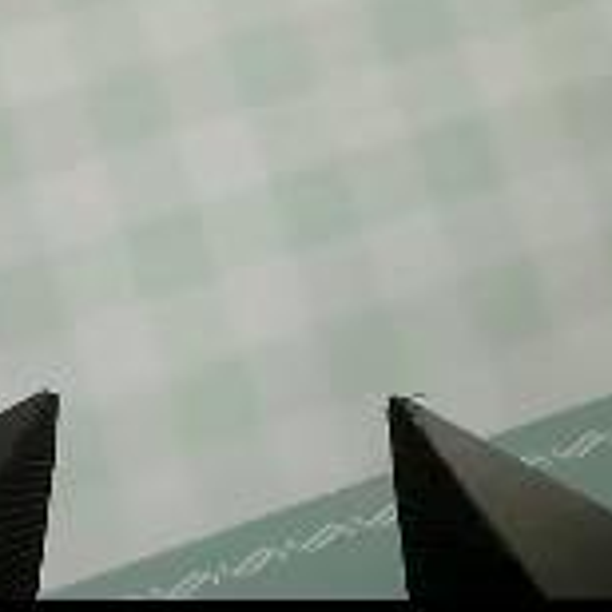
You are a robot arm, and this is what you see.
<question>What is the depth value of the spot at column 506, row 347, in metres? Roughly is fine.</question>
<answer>The depth is 0.48 meters.</answer>
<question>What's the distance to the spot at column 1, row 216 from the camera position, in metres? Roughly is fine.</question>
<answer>Approximately 0.46 meters.</answer>
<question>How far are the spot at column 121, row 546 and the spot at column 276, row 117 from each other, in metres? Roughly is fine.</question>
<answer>Best guess: 0.22 meters.</answer>
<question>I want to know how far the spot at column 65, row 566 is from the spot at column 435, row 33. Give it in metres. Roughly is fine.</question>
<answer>Best guess: 0.32 meters.</answer>
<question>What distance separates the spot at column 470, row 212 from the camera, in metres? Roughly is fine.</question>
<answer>Depth: 0.49 meters.</answer>
